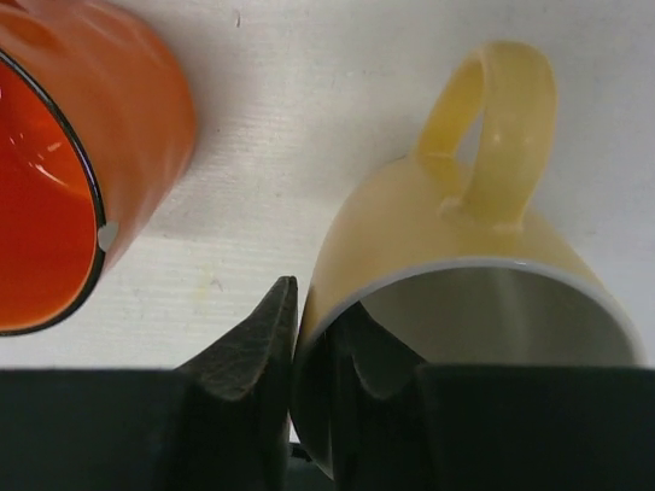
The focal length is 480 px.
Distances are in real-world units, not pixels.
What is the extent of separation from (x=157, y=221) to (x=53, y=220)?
0.043m

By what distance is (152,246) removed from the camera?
21.7 cm

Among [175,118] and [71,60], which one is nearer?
[71,60]

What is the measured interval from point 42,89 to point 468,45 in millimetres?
135

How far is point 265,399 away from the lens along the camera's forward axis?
0.069 metres

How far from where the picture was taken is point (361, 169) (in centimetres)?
19.1

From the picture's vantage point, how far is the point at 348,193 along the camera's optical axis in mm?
197

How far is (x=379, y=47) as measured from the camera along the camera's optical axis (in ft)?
0.551

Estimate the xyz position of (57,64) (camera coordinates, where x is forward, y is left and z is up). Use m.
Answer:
(0.106, 0.062, 0.042)

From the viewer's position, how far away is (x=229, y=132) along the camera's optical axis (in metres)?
0.187

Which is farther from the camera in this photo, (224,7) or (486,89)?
(224,7)

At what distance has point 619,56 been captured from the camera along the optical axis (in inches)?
6.45

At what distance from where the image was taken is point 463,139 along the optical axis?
181mm

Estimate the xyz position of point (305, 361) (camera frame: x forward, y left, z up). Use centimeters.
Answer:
(11.0, 0.5, -2.6)

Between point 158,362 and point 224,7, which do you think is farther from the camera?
point 158,362

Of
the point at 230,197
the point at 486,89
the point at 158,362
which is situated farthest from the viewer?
the point at 158,362

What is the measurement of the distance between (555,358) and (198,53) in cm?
15.9

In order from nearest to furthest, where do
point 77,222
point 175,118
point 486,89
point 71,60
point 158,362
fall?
point 486,89 < point 71,60 < point 175,118 < point 77,222 < point 158,362

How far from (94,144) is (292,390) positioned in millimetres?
73

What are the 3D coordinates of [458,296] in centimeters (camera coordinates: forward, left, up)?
(19.1, -5.2, -2.0)

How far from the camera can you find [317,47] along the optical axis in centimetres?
16.9

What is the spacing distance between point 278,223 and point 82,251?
0.256 ft

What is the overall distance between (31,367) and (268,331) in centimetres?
23.0
